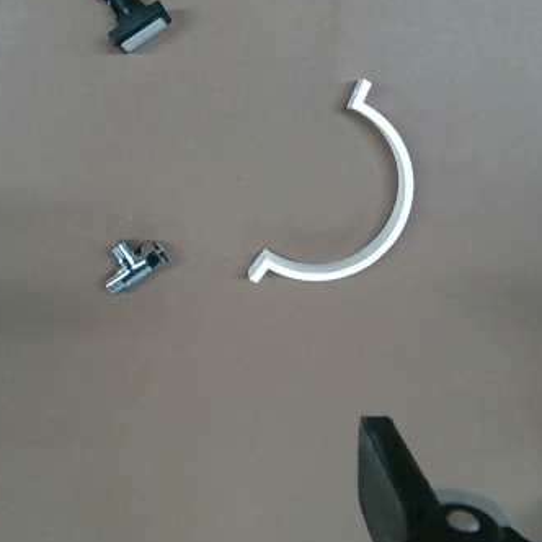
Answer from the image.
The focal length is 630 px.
distance from camera to the white curved clip? Answer in a sentence.
The white curved clip lies at roughly 21.4 inches from the camera.
Is it a move to the right to line the TCP up with the white curved clip? Reply YES or NO.
YES
